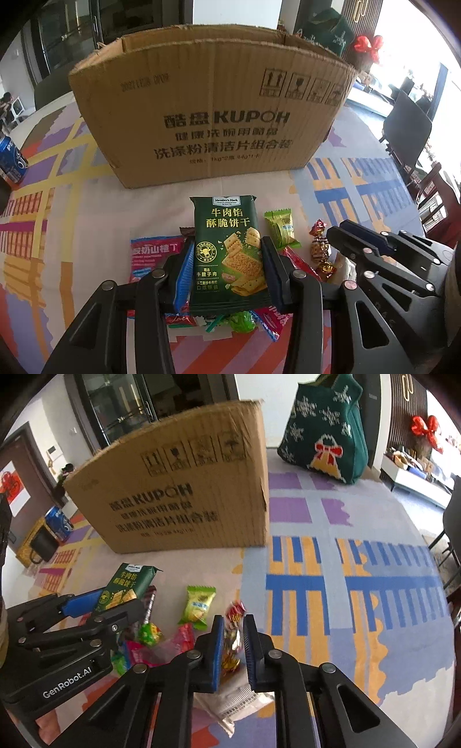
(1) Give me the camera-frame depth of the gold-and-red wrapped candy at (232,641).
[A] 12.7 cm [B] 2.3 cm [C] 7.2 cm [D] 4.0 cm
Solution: A
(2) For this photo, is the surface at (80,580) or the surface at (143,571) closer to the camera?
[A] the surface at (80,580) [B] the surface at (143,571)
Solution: B
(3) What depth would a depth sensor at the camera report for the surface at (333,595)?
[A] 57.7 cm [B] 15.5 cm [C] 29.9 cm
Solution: B
